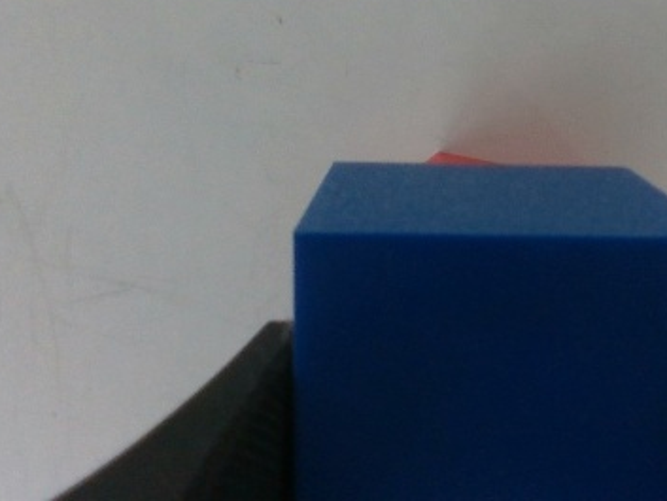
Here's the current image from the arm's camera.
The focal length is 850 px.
Operator: What is the current distance between the fingertips and the blue cube @ 509,348?
Robot: 18 millimetres
